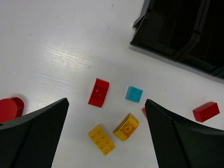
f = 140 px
Projected onto the approach axis, the distance from the fingertips to the small cyan lego at [134, 94] comes to 10.7 centimetres.
From the viewpoint of this photo, the red curved lego at [98, 92] is 30.4 centimetres away.
The sideways correction needed to align the end effector with the small cyan lego at [134, 94] is 5.8 centimetres right.
